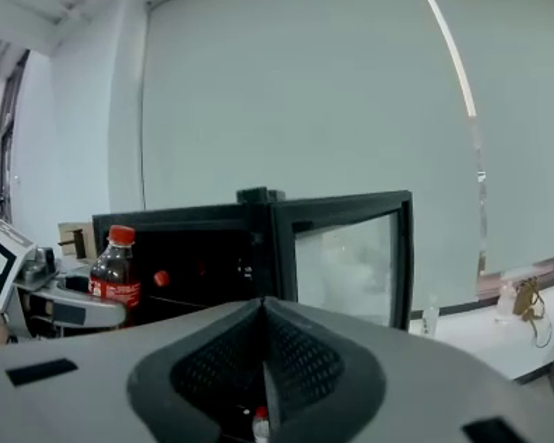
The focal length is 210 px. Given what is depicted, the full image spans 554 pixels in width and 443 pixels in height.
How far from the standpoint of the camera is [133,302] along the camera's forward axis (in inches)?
7.96

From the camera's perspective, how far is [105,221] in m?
0.320

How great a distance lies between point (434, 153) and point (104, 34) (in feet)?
6.460

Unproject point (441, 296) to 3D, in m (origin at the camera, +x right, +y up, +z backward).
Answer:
(0.737, -0.359, -0.813)

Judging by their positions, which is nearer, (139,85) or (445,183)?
(445,183)

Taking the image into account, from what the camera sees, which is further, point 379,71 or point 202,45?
point 202,45

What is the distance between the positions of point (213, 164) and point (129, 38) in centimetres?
102.1

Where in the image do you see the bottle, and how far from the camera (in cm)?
(115, 269), 19.1 cm

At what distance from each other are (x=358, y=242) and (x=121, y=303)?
0.328 metres

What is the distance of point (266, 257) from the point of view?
7.41 inches

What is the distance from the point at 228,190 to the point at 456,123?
1.056 m

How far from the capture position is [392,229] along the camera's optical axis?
0.402 meters

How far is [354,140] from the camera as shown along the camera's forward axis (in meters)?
0.796

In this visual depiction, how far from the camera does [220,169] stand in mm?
943

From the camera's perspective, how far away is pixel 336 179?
2.750 feet

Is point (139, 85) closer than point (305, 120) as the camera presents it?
No

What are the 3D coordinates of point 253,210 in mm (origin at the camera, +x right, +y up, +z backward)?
(-21, 10, -189)

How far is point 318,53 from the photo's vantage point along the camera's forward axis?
0.759 m

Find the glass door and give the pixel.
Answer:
[344, 255]
